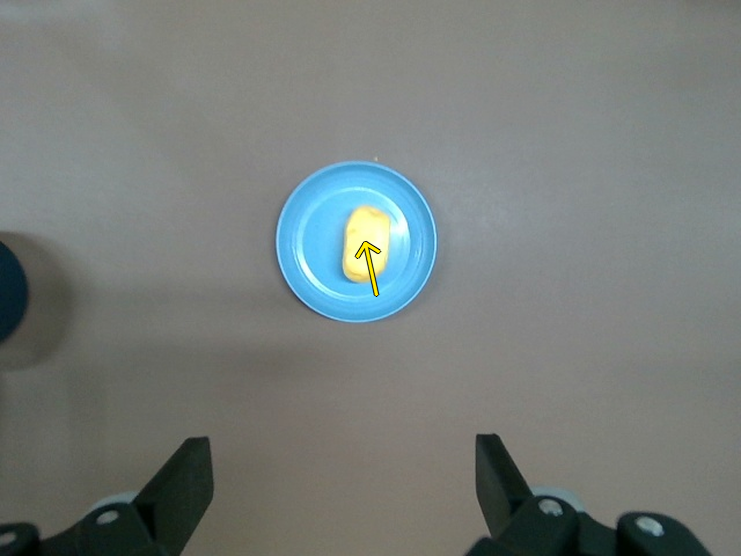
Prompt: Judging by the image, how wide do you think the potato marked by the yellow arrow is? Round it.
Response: about 0.05 meters

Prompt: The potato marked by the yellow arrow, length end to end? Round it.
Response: about 0.09 meters

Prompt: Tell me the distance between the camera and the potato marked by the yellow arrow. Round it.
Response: about 0.52 meters

